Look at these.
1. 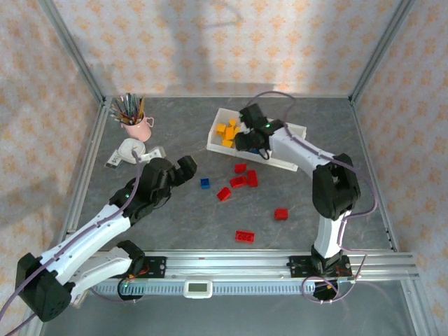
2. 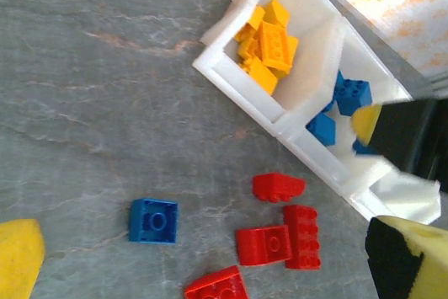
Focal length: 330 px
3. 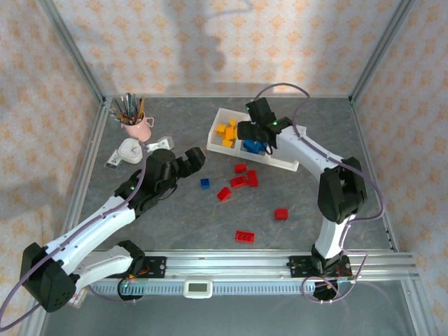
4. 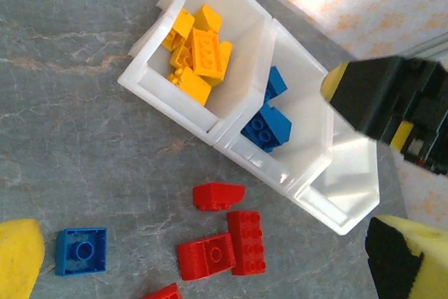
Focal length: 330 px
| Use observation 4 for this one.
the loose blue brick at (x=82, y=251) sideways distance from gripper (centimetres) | 9.0 to the left |
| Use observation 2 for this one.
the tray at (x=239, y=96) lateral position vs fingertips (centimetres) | 3.6 to the right |
